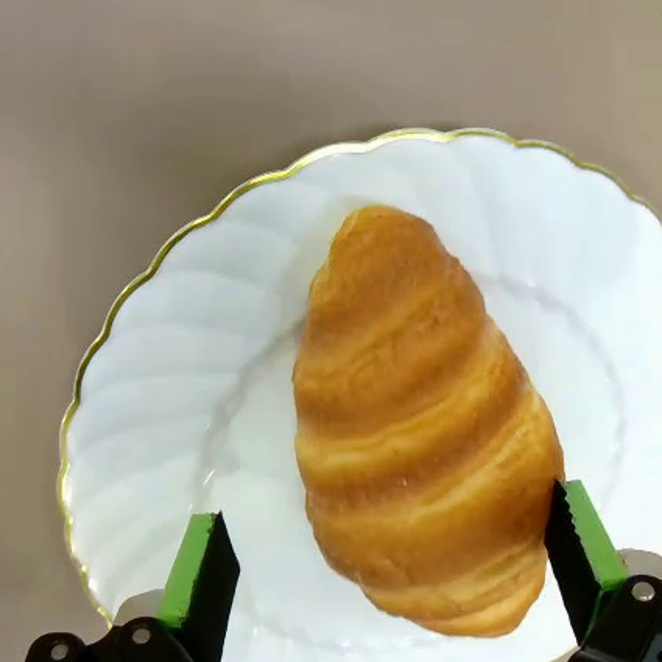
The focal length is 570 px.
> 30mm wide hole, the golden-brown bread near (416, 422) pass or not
no
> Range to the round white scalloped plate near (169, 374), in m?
The camera is separated from the round white scalloped plate near (169, 374) by 0.145m.
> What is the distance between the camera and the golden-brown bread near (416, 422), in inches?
The distance from the camera to the golden-brown bread near (416, 422) is 5.0in.
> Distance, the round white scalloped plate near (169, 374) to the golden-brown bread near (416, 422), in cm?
The round white scalloped plate near (169, 374) and the golden-brown bread near (416, 422) sit about 6.6cm from each other.
